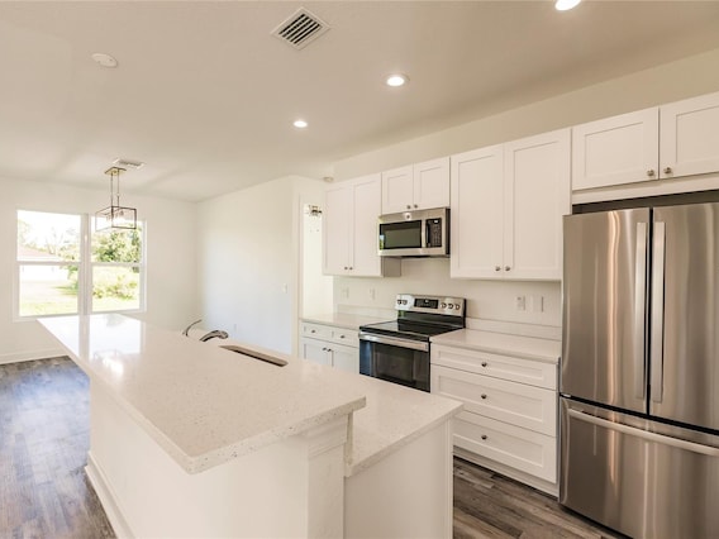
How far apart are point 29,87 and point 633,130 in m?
3.88

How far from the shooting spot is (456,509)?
7.00 ft

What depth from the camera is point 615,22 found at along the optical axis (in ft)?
6.24

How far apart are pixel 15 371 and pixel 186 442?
6.05 meters

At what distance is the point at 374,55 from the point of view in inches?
86.0

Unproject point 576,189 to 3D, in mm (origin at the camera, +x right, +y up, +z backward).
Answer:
(1341, 497, -2295)

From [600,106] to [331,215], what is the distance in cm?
247

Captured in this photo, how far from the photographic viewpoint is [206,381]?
107 cm

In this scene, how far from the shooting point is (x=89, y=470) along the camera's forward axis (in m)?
2.48

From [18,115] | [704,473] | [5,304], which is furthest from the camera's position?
[5,304]

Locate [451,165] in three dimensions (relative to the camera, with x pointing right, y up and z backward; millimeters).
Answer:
(731, 833, -2961)

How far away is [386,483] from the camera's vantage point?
1082 mm

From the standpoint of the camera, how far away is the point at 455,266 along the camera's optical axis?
2.95m

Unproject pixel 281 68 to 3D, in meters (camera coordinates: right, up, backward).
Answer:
(-0.49, 1.27, -2.34)

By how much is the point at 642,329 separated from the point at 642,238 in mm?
447

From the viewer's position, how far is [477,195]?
2.79m

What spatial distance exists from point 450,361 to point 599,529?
1.17m

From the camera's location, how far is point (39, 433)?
3106 mm

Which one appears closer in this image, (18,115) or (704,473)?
(704,473)

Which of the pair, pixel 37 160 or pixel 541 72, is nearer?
pixel 541 72

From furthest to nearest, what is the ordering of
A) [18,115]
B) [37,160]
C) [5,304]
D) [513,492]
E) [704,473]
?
[5,304] > [37,160] > [18,115] > [513,492] > [704,473]

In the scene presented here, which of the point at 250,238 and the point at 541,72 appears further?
the point at 250,238

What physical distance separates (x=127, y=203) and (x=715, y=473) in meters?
7.51
